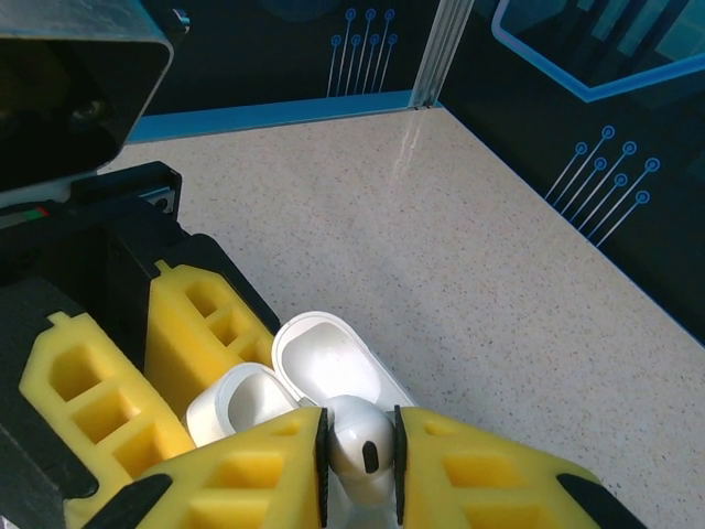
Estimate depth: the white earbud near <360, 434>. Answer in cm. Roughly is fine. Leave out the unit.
8
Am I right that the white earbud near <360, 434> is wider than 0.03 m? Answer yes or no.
No
